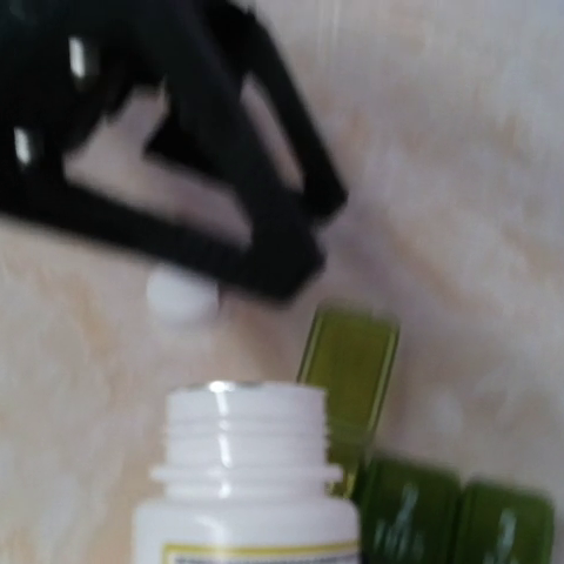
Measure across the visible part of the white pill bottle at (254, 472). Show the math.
Real size ≈ 2.7 cm
Edges: (153, 472), (340, 472)
Size in the image = 340 - 153 = 187 px
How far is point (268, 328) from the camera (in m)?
0.239
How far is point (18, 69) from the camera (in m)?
0.106
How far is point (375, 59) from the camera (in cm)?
37.8
